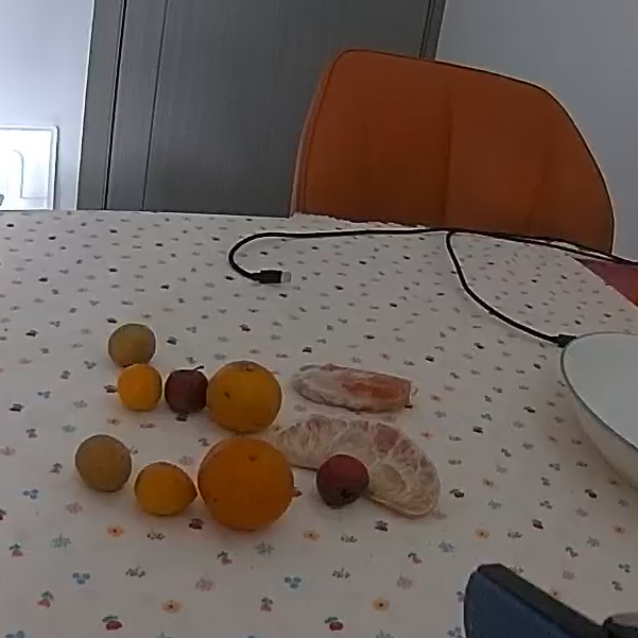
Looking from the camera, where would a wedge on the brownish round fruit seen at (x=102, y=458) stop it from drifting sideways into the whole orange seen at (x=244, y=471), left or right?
right

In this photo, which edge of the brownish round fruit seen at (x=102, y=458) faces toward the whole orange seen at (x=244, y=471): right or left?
right

